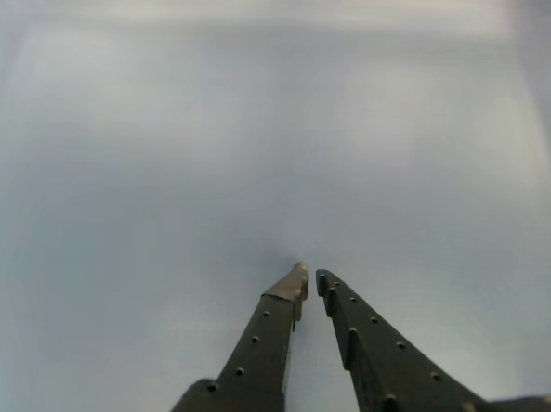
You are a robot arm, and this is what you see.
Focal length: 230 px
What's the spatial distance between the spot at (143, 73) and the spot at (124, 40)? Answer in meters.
0.036 m
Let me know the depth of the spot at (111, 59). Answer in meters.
0.169 m
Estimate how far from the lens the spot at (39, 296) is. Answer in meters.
0.134 m
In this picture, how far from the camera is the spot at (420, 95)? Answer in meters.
0.163 m
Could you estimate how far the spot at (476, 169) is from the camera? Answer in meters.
0.151 m
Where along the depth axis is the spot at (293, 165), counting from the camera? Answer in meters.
0.152 m
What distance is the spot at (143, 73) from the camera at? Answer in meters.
0.166 m
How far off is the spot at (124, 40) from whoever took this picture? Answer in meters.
0.173 m
